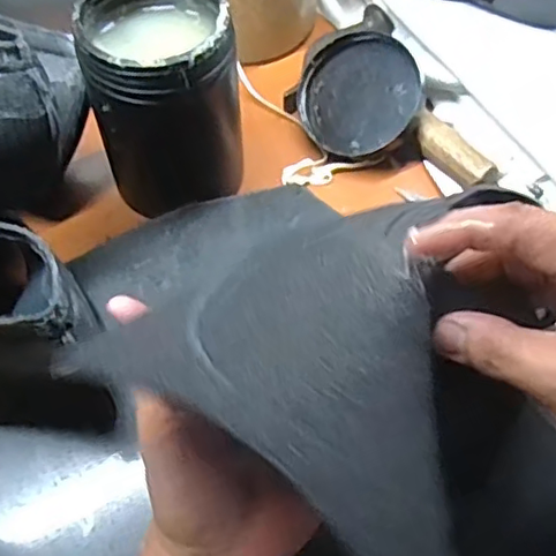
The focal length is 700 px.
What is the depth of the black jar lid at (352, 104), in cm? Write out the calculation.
Opposite edges: (361, 31), (361, 160)
Physical size ≈ 9.7 cm
Size in pixels = 160 − 31 = 129 px
Depth = focal length × physical size / size in pixels = 700 × 9.7 / 129 = 52.6 cm
